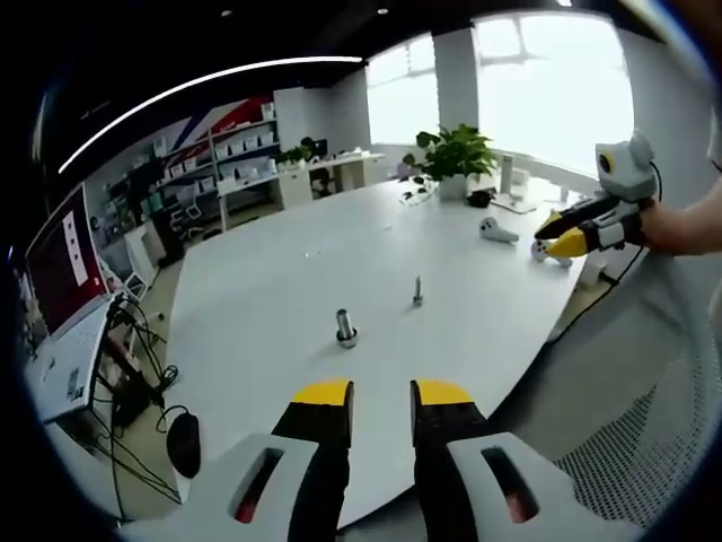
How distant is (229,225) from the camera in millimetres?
3544

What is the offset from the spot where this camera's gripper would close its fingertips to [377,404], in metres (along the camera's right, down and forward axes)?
(0.002, 0.123, 0.165)

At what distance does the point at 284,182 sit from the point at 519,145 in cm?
287.1

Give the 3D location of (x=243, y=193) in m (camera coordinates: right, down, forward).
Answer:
(-2.894, -1.757, 4.341)

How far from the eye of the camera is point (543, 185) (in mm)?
1356

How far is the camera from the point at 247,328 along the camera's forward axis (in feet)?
1.41

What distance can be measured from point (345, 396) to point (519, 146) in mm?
2883

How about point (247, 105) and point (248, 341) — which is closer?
point (248, 341)

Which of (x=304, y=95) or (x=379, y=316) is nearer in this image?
(x=379, y=316)

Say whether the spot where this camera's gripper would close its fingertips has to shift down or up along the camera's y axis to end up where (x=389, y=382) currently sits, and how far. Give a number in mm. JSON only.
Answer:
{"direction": "down", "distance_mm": 102}

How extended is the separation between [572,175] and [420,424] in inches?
106.68

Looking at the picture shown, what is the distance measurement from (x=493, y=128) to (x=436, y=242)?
2.46m

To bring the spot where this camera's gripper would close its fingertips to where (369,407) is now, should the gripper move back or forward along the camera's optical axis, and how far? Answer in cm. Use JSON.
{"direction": "forward", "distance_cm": 16.2}

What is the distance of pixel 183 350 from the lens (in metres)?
0.37

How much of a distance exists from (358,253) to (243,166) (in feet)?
17.43

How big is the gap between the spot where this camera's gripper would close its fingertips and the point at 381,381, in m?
0.22

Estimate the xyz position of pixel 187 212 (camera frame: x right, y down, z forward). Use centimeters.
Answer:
(-373.3, -123.0, 348.3)

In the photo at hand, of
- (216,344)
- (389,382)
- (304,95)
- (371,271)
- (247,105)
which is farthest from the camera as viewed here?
(304,95)

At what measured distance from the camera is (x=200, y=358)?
35.6 cm

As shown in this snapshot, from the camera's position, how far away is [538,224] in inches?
29.92

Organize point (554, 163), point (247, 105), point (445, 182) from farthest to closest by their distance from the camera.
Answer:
point (247, 105), point (554, 163), point (445, 182)

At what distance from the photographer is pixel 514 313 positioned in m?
0.40

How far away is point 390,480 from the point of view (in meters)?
0.20

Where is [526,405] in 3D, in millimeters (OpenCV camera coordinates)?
(209, 183, 252)

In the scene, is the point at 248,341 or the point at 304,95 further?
the point at 304,95

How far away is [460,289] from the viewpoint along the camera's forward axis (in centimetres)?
48.0

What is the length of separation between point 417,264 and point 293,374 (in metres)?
0.38
